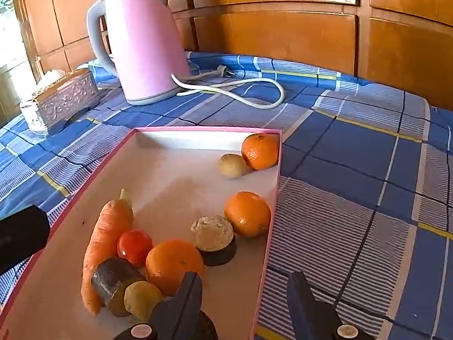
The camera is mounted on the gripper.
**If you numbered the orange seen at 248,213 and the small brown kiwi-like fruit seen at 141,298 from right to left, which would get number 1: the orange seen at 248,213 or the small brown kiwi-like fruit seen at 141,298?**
the orange

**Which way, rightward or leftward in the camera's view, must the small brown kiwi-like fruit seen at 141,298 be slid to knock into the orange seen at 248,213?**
rightward

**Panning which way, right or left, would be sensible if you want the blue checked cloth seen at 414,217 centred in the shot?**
right

